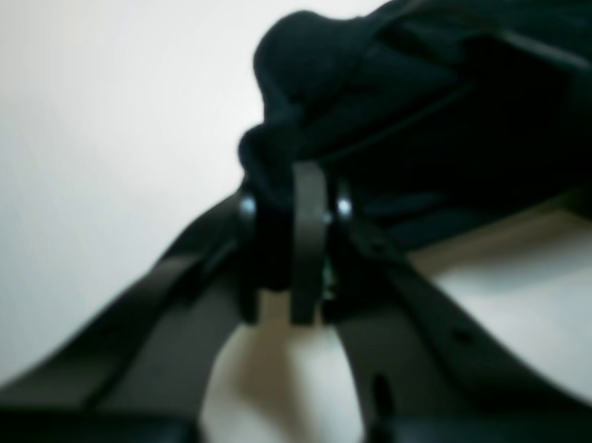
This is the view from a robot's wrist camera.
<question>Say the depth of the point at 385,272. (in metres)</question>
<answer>Roughly 0.078 metres.</answer>
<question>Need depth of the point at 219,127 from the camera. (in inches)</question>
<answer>Roughly 7.1 inches.</answer>
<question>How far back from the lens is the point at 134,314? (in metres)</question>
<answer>It's roughly 0.064 metres from the lens.</answer>
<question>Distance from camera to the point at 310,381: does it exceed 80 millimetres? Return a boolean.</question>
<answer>true</answer>
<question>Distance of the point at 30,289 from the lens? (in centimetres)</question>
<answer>The point at 30,289 sits about 16.2 centimetres away.</answer>
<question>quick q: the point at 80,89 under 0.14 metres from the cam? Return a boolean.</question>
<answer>false</answer>
